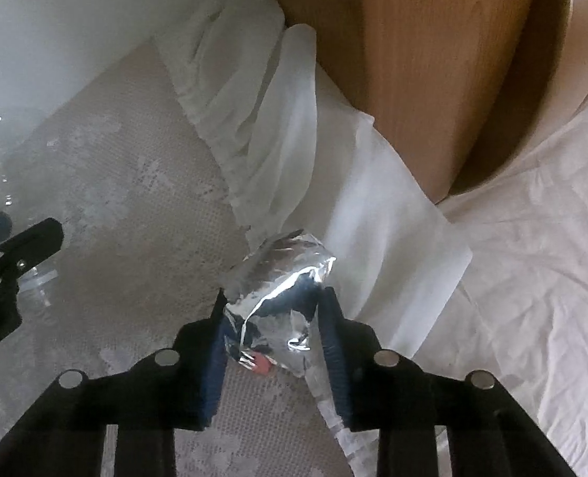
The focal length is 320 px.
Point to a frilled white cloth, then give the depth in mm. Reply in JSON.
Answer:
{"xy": [255, 123], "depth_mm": 147}

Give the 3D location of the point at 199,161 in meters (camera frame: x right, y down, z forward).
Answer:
(-0.048, -0.038, 0.155)

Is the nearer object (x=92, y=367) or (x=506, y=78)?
(x=92, y=367)

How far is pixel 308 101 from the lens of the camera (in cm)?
13.7

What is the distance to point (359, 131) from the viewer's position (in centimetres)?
13.3

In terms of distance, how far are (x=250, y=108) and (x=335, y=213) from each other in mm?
67

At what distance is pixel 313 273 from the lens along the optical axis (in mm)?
113

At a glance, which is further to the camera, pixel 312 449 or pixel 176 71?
pixel 176 71

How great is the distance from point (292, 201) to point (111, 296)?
0.358ft

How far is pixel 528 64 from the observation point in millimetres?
156

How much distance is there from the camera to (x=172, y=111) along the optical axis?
0.160m

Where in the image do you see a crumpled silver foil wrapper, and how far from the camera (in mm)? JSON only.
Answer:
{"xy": [282, 271], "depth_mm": 110}

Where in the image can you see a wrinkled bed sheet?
(566, 238)

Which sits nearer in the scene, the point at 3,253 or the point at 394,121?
the point at 3,253

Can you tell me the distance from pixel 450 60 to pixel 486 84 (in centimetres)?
6.6

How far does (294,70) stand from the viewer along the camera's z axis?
5.38 inches

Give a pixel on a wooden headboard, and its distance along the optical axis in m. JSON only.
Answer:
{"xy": [434, 28], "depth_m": 0.115}

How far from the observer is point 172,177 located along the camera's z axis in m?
0.156

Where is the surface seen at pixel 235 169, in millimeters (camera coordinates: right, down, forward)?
(-28, -33, 151)

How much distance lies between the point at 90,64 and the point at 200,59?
78 millimetres

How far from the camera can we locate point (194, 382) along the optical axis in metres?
0.073
